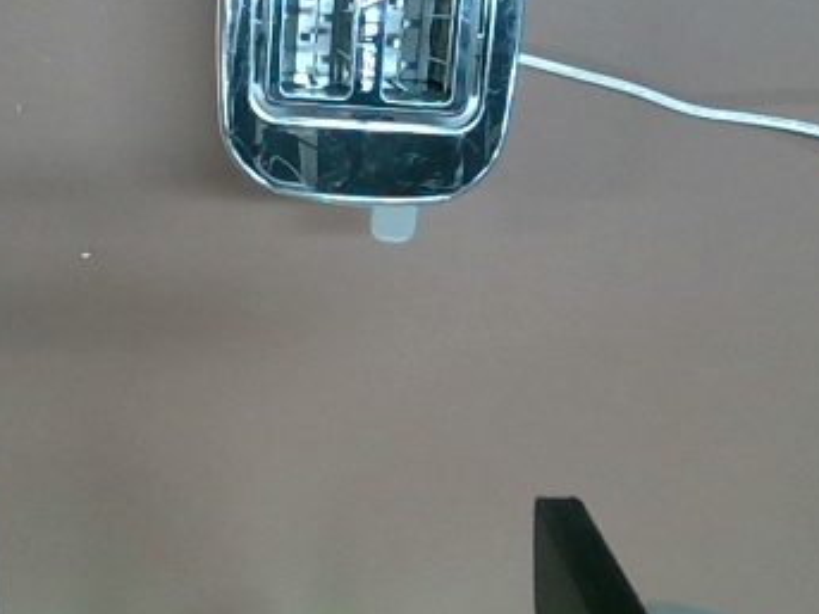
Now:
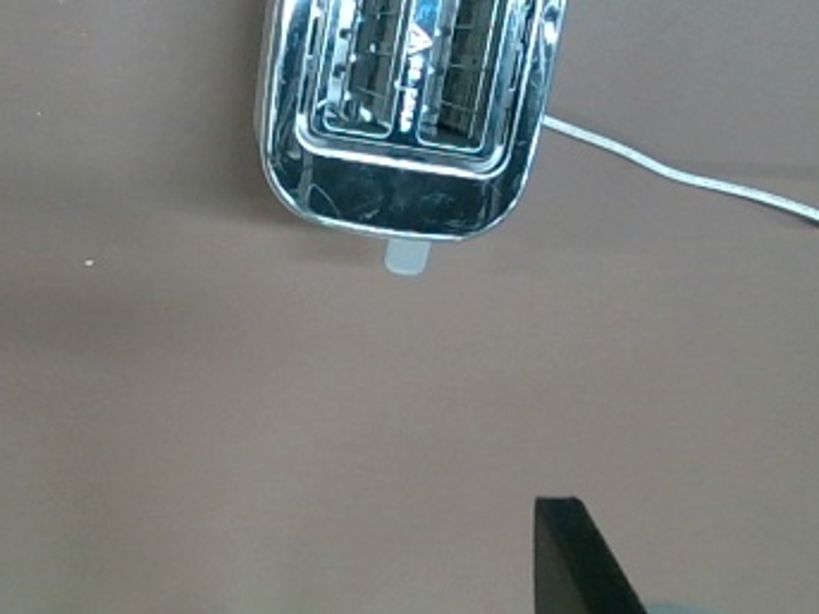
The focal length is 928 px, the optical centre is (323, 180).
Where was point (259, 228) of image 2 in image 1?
[247, 206]
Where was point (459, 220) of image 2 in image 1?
[436, 180]
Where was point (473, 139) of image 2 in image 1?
[446, 93]
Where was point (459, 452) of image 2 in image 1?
[487, 421]
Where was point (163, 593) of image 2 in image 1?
[196, 582]
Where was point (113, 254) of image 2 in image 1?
[109, 244]
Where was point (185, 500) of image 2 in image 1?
[208, 488]
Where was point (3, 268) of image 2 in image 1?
[1, 268]
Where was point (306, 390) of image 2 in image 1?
[321, 368]
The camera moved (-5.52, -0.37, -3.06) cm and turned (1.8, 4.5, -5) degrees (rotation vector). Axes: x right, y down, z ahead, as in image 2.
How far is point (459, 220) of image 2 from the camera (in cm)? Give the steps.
Same point in image 1: (436, 180)
Lens distortion: small
With the camera's turn undone = (436, 180) rotated by (-1.8, -4.5, 5) degrees = (361, 216)
Parallax in x = 361 - 459 = -98 px
Pixels from centre = 361 - 323 = 38 px
Depth = (focal length * move right - pixels from centre * move ahead) / parallax = (928 * (-5.52) - 38 * (-3.06)) / (-98) = (-5122.56 - (-116.28)) / (-98) = -5006.28 / (-98) = 51.1 cm
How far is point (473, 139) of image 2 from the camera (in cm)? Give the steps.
Same point in image 1: (446, 93)
Lens distortion: small
With the camera's turn undone = (446, 93) rotated by (-1.8, -4.5, 5) degrees = (378, 131)
Parallax in x = 378 - 473 = -95 px
Pixels from centre = 378 - 323 = 55 px
Depth = (focal length * move right - pixels from centre * move ahead) / parallax = (928 * (-5.52) - 55 * (-3.06)) / (-95) = (-5122.56 - (-168.3)) / (-95) = -4954.26 / (-95) = 52.2 cm
